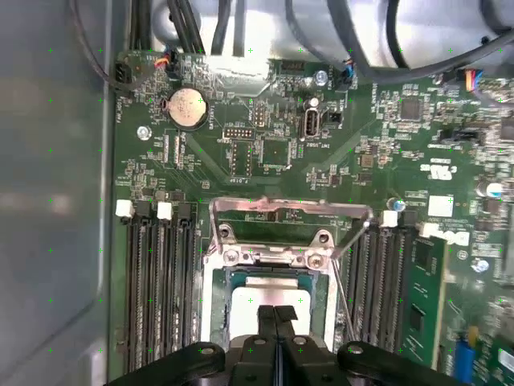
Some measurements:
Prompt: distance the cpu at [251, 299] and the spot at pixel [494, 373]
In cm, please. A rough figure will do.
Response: The actual distance between the cpu at [251, 299] and the spot at pixel [494, 373] is close to 13 centimetres.

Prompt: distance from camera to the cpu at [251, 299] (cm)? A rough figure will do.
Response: The cpu at [251, 299] is at a depth of 17 centimetres.

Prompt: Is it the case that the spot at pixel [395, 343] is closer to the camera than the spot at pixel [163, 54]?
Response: no

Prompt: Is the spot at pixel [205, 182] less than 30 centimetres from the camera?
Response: yes

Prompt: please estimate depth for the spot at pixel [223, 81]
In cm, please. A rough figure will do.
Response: The camera is separated from the spot at pixel [223, 81] by 18 centimetres.

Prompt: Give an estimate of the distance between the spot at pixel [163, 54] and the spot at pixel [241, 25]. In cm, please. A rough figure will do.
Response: Between the spot at pixel [163, 54] and the spot at pixel [241, 25], the distance is 6 centimetres.

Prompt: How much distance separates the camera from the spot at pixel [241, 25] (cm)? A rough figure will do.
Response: Looking through the camera, the spot at pixel [241, 25] is about 19 centimetres away.

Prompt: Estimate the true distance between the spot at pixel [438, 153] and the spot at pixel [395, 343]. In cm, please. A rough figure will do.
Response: The distance from the spot at pixel [438, 153] to the spot at pixel [395, 343] is 11 centimetres.

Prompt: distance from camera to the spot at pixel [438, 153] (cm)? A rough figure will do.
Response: In camera coordinates, the spot at pixel [438, 153] has a depth of 18 centimetres.

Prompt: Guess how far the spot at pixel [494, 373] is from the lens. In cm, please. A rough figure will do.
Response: The range from the camera to the spot at pixel [494, 373] is 16 centimetres.

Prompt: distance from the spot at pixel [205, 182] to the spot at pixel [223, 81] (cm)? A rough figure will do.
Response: A string stretched from the spot at pixel [205, 182] to the spot at pixel [223, 81] would measure 6 centimetres.

